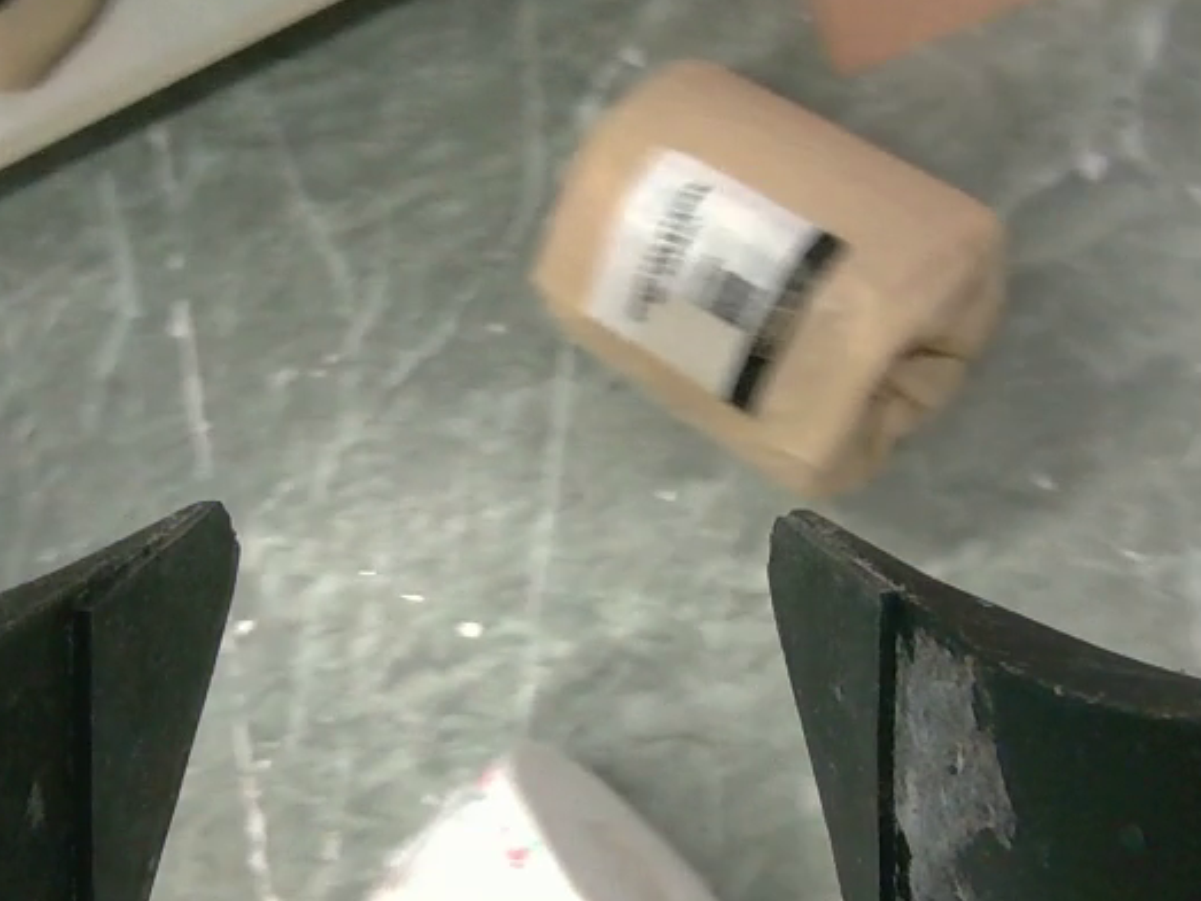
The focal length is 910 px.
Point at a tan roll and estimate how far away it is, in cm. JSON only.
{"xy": [777, 276], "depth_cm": 25.9}
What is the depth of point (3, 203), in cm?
53.7
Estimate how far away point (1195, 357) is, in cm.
30.9
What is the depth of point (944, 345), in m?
0.298
